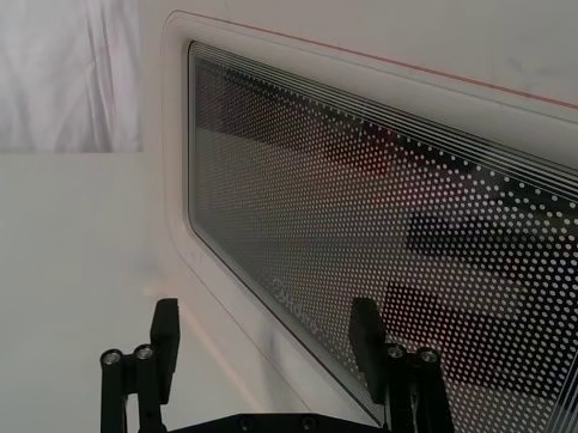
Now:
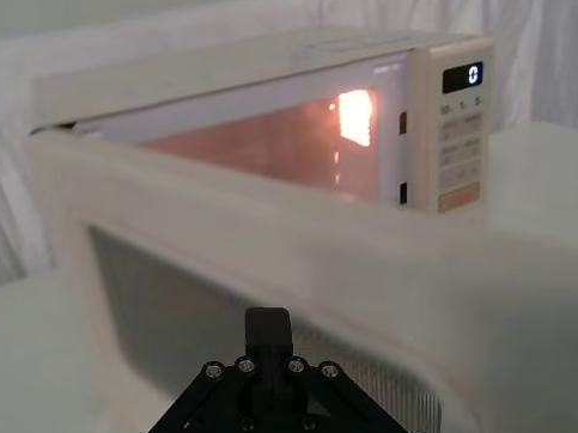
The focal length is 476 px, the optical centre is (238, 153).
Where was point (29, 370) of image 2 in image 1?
[90, 225]
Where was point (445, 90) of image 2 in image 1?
out of view
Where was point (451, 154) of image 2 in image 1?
out of view
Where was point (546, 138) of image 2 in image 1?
out of view
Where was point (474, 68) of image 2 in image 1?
out of view
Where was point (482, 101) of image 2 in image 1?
out of view
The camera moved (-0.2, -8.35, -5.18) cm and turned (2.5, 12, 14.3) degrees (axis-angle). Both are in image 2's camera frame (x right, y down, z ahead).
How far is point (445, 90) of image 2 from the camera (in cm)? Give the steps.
In image 1: out of view, so can't triangulate
Estimated depth ≈ 45.1 cm
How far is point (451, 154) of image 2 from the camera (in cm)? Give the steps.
In image 1: out of view, so can't triangulate
Estimated depth ≈ 47.8 cm
